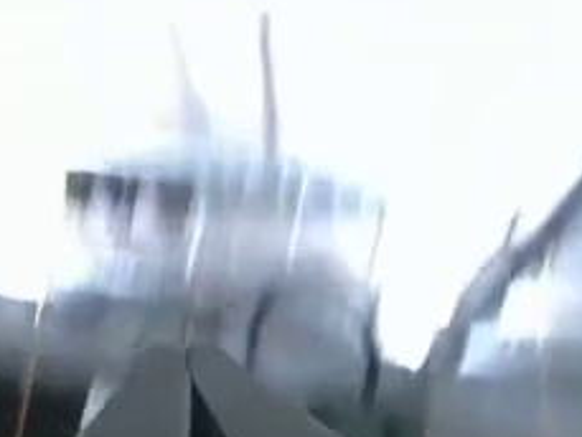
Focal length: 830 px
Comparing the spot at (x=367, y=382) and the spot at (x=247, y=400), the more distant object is the spot at (x=367, y=382).
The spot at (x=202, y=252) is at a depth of 469 centimetres.
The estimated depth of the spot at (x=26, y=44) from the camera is 343 centimetres.
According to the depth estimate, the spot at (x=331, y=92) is 365 centimetres from the camera.
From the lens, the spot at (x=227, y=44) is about 341 centimetres away.
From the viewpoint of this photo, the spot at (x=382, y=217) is 460 centimetres away.
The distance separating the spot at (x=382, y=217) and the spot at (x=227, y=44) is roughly 157 centimetres.
